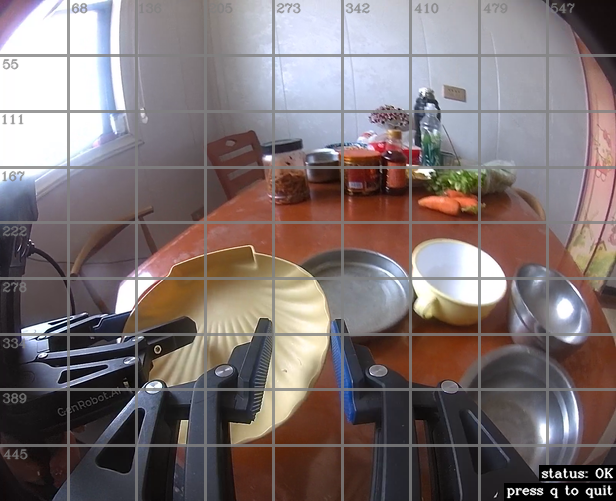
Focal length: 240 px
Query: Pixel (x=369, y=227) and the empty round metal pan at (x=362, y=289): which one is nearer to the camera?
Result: empty round metal pan at (x=362, y=289)
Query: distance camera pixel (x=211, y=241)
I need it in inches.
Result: 16.5
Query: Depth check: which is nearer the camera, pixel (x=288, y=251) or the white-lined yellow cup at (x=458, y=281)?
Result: white-lined yellow cup at (x=458, y=281)
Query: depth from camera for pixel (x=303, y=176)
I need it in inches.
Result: 19.6
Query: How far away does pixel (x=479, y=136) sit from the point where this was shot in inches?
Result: 33.0
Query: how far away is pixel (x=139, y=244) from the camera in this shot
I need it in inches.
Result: 35.9
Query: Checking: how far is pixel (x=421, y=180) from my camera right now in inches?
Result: 20.4
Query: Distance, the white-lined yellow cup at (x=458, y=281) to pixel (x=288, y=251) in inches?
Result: 9.6
